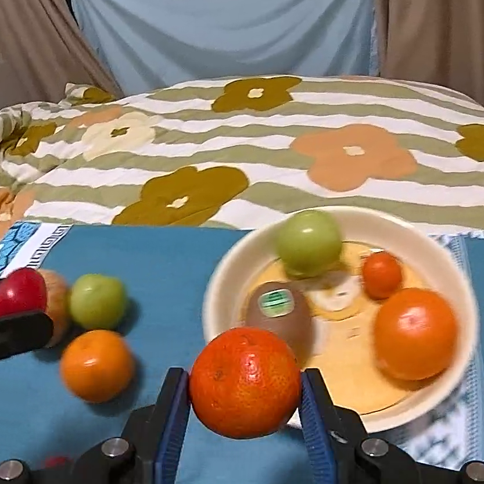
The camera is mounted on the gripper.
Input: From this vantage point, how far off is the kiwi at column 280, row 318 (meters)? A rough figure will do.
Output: ~0.23 m
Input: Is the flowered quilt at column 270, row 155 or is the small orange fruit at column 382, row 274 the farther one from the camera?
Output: the flowered quilt
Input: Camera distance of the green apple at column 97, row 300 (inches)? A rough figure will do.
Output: ~11 in
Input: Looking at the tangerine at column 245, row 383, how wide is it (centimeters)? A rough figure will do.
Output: ~4 cm
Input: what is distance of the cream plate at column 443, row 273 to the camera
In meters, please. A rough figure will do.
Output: ~0.25 m
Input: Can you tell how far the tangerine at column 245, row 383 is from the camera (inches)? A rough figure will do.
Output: ~4 in
